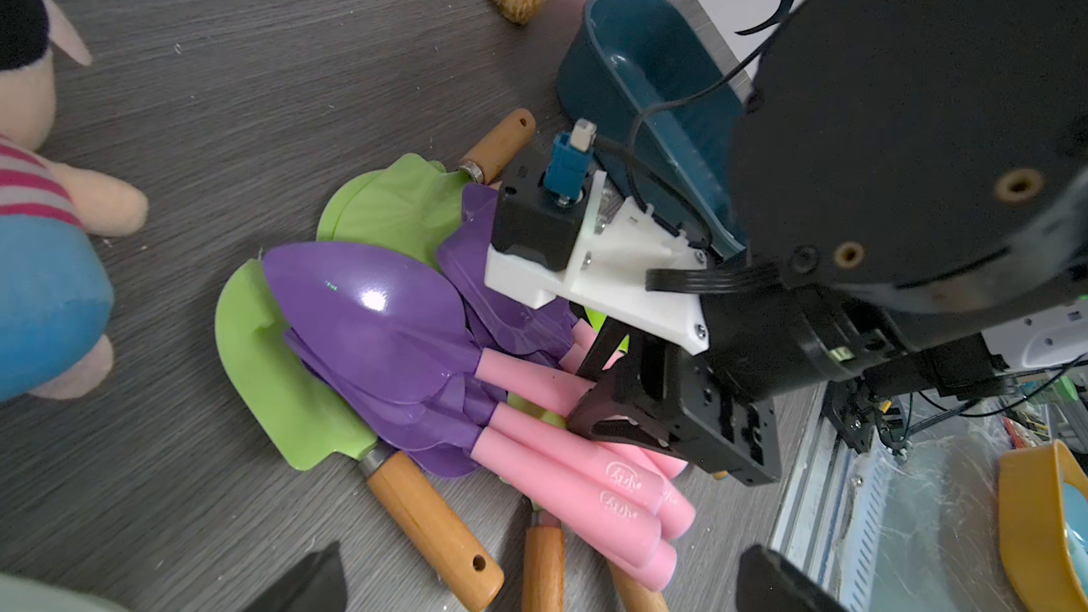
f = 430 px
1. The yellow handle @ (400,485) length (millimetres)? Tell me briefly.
Roughly 77 millimeters.
